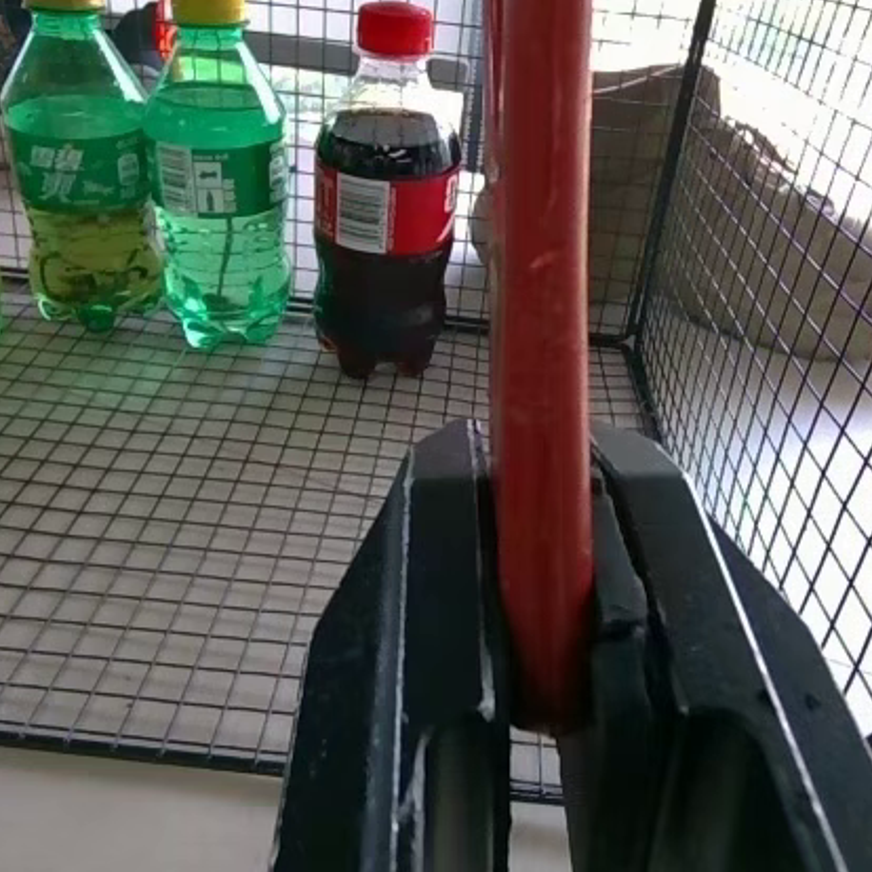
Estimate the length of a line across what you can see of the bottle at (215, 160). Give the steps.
Physical span: about 5.5 cm
Edge pixels: (150, 165), (285, 156)
Span in pixels = sqrt((285 - 150)^2 + (165 - 156)^2) = 135 px
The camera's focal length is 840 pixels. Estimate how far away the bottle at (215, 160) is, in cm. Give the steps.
Depth = focal length * physical span / span in pixels = 840 * 5.5 / 135 = 34.2 cm
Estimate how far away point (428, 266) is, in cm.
34.5
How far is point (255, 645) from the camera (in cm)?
24.9
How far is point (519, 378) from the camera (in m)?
0.06
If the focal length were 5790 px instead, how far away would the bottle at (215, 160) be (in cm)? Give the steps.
Depth = focal length * physical span / span in pixels = 5790 * 5.5 / 135 = 235.9 cm
